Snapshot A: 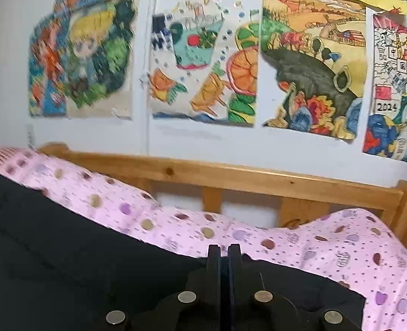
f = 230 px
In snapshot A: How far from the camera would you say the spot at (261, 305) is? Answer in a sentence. The picture puts the spot at (261, 305) at a depth of 6.3cm.
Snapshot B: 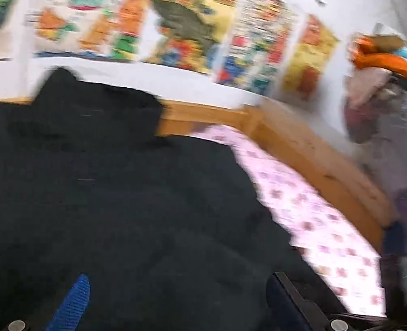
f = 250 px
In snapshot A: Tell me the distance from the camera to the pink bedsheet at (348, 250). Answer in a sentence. As far as I can tell, the pink bedsheet at (348, 250) is 23.2cm from the camera.
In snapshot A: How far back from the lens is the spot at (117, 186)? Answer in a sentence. The distance between the lens and the spot at (117, 186) is 35.5cm.
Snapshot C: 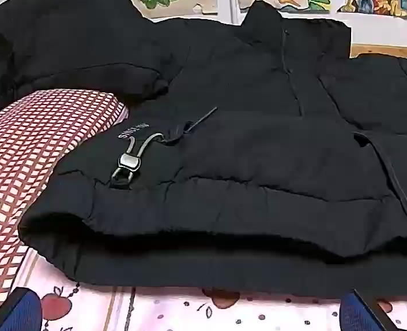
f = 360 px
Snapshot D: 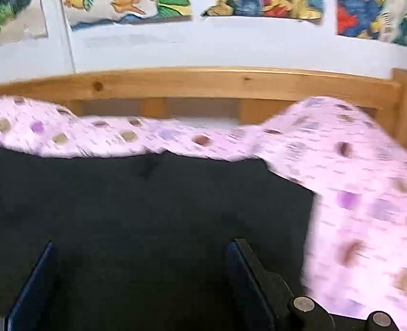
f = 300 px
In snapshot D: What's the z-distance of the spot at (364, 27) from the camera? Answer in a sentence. Relative to the camera, the spot at (364, 27) sits at a depth of 47.1cm.
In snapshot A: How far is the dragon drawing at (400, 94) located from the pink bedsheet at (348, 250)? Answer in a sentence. Between the dragon drawing at (400, 94) and the pink bedsheet at (348, 250), the distance is 45.4cm.
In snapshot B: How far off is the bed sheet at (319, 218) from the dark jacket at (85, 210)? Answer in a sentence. The vector from the dark jacket at (85, 210) to the bed sheet at (319, 218) has a length of 42.6cm.
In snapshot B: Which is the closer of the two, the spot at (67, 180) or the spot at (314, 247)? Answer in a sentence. Comparing the spot at (67, 180) with the spot at (314, 247), the nearer to the camera is the spot at (67, 180).
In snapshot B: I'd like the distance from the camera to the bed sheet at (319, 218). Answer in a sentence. From where the picture was taken, the bed sheet at (319, 218) is about 45.7cm away.
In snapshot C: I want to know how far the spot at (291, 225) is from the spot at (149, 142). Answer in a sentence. From the spot at (291, 225) to the spot at (149, 142) it is 9.4cm.
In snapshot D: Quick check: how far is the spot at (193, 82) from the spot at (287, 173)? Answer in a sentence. Measured in 3D, the distance from the spot at (193, 82) to the spot at (287, 173) is 32.2cm.
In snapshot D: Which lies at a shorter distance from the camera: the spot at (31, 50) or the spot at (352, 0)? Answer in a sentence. Between the spot at (31, 50) and the spot at (352, 0), the one that comes first in depth is the spot at (352, 0).
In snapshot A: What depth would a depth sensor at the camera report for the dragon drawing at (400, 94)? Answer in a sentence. As far as I can tell, the dragon drawing at (400, 94) is 39.3cm from the camera.
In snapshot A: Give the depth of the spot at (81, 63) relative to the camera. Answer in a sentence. As far as I can tell, the spot at (81, 63) is 57.0cm from the camera.
